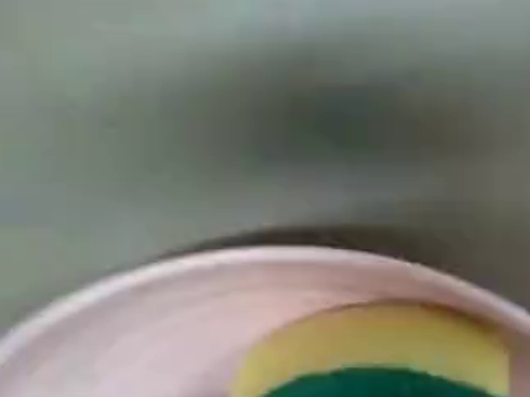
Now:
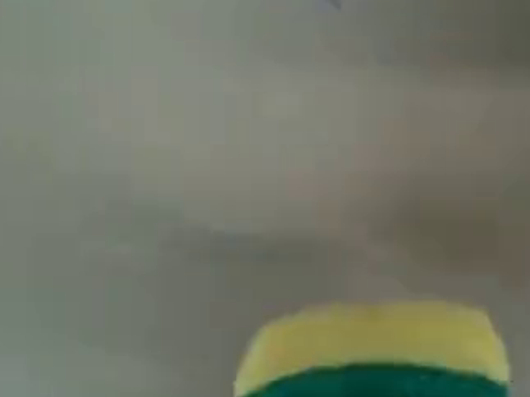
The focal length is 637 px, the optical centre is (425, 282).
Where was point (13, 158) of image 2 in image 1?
out of view
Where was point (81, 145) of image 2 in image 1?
out of view
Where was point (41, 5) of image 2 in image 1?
out of view
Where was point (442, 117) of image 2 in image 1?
out of view
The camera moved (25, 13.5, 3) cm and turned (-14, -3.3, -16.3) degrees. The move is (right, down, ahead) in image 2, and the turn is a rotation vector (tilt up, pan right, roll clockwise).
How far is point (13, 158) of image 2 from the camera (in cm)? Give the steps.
Same point in image 1: out of view, so can't triangulate
Estimated depth ≈ 20.2 cm
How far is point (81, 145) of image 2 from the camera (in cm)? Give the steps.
Same point in image 1: out of view, so can't triangulate
Estimated depth ≈ 19.7 cm
